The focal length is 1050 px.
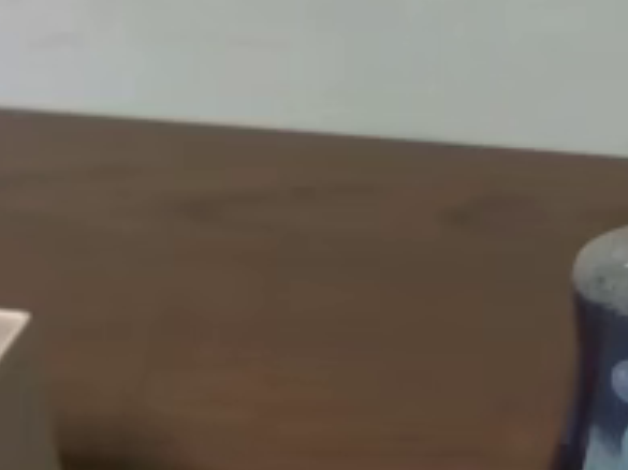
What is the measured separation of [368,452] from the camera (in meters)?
0.377

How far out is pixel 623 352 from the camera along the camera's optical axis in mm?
289

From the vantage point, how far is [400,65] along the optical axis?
0.597 metres

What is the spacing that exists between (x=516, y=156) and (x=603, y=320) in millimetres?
322

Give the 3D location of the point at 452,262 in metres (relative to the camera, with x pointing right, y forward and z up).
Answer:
(0.066, 0.497, -0.013)

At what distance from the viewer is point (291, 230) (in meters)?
0.524

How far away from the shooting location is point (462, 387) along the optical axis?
40.8 centimetres

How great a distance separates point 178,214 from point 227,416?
16.6 centimetres

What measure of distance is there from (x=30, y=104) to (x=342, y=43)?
7.22 inches

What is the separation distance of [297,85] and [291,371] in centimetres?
23.6

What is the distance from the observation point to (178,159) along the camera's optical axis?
0.595 meters

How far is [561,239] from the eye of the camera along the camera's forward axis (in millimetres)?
516

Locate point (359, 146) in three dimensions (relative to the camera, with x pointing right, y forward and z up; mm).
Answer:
(28, 615, 50)

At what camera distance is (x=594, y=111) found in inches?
23.03

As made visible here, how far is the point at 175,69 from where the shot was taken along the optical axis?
0.624 m

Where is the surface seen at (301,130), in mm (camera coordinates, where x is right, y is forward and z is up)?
(-4, 629, 60)
